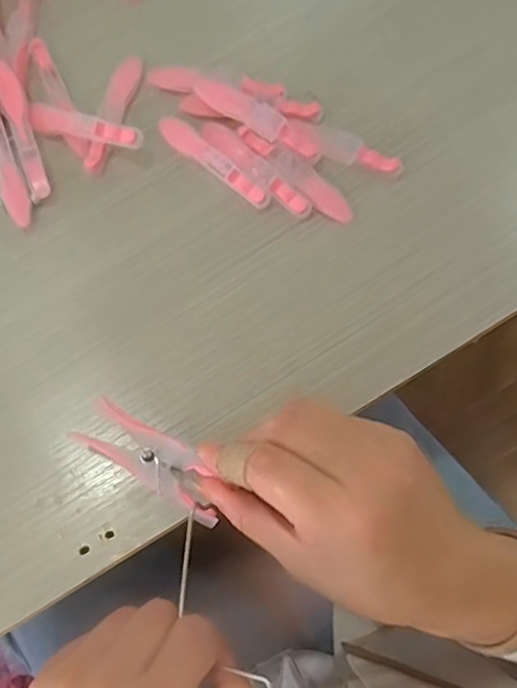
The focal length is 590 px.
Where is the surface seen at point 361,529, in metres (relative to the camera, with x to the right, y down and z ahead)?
(0.037, 0.068, 0.210)

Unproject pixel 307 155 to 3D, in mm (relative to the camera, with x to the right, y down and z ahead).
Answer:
(25, -99, 337)

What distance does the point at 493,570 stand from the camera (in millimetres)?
250

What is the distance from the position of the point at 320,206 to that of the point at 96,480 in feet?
0.620

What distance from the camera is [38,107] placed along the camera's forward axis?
34.2cm

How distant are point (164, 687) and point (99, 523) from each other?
0.287 ft

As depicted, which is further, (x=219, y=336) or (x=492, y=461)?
(x=492, y=461)

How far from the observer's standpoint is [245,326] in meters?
0.315

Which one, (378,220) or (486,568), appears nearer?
(486,568)

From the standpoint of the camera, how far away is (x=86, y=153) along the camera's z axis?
34.0cm

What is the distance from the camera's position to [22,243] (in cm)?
32.5

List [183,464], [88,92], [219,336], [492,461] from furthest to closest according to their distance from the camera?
[492,461] > [88,92] > [219,336] > [183,464]

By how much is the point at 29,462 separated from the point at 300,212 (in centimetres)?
19.6

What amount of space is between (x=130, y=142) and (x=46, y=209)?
5.9 cm

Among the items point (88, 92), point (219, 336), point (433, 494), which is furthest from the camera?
point (88, 92)

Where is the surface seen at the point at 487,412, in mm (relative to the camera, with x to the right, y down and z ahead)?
(417, 131, 1111)

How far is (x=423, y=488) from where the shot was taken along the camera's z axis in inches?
9.12

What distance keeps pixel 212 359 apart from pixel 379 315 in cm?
9.1

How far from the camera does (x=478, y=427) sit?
111.4 centimetres

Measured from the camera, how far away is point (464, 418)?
111.9cm

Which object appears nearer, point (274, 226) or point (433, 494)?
point (433, 494)

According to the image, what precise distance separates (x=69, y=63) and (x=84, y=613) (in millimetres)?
396

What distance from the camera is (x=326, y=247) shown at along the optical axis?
33.3 centimetres
